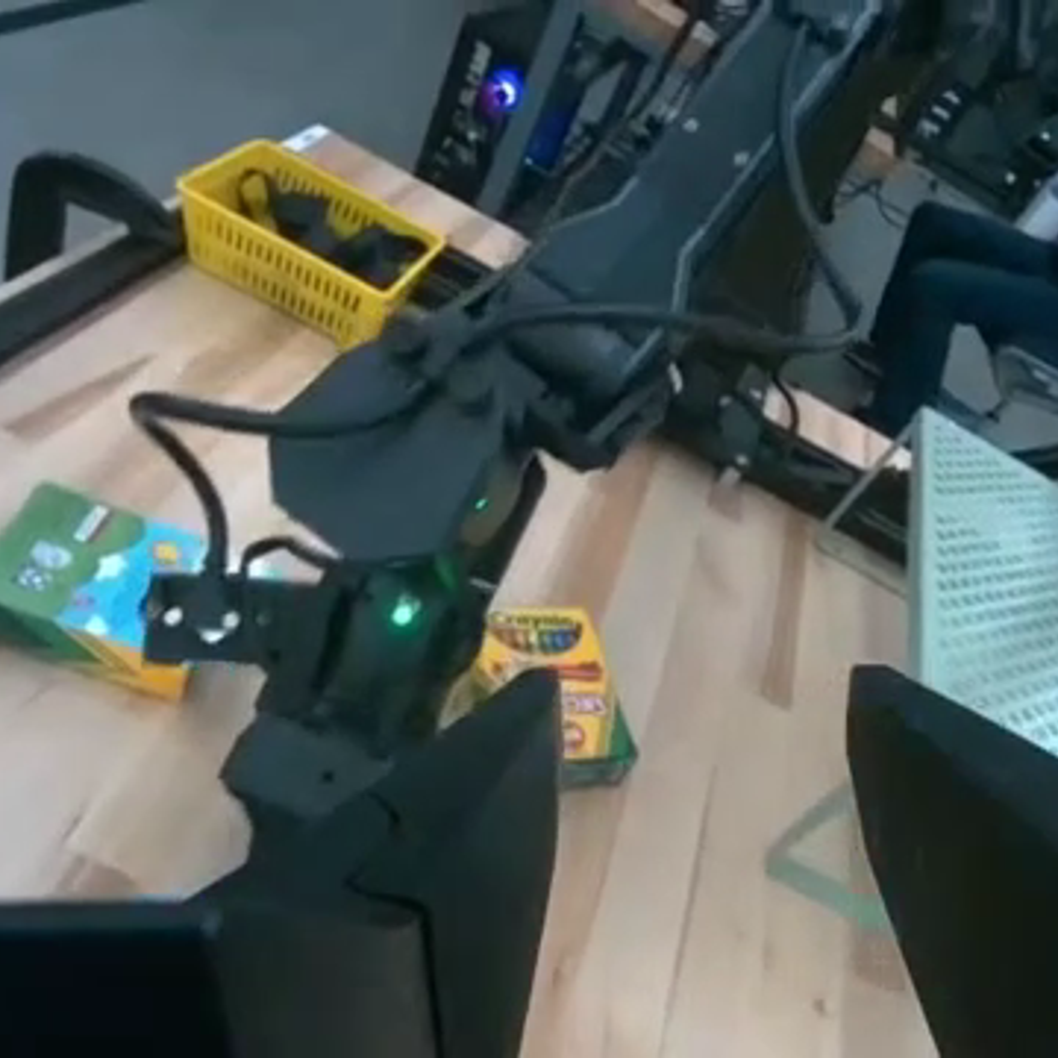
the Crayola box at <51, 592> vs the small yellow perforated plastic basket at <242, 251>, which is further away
The small yellow perforated plastic basket
